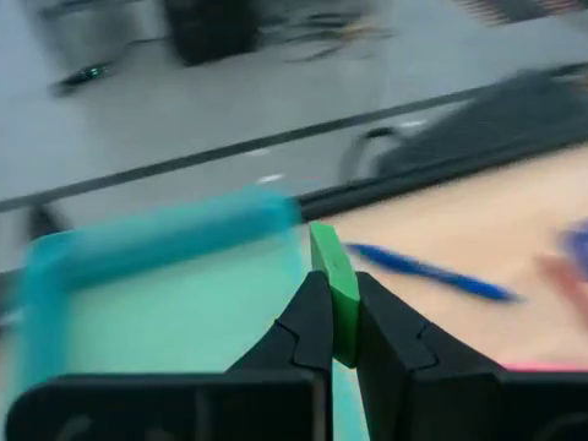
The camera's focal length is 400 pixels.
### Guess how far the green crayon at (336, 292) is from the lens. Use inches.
3.6

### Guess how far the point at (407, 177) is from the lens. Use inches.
14.9

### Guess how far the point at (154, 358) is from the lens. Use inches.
11.3

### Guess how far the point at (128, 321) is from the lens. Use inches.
12.0

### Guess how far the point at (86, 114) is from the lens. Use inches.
78.5

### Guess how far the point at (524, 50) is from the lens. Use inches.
88.9

